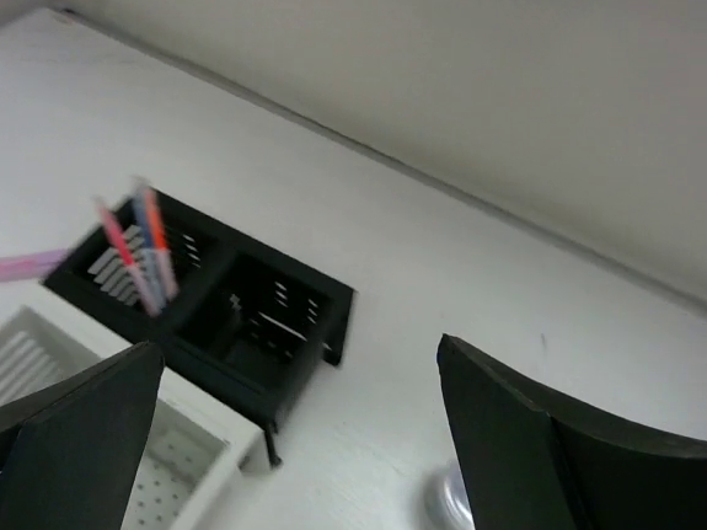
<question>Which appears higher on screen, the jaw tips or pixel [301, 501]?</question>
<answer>the jaw tips</answer>
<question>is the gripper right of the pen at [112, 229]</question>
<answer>yes</answer>
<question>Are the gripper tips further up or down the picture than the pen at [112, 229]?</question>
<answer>down</answer>
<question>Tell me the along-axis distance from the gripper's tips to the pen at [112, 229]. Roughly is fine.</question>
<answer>17 centimeters</answer>
